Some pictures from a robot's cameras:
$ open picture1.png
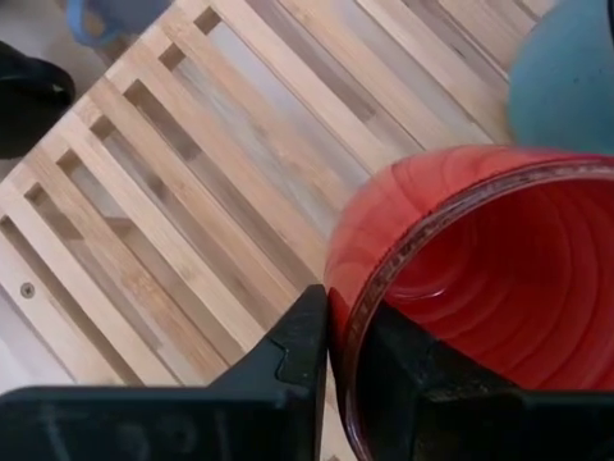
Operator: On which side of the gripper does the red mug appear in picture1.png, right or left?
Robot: Right
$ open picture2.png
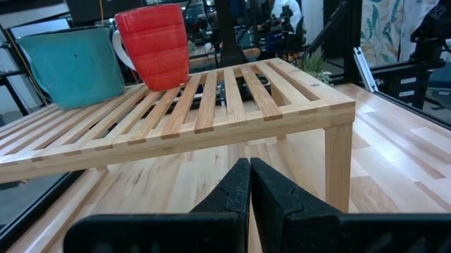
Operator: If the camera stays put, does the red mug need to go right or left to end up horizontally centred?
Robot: Right
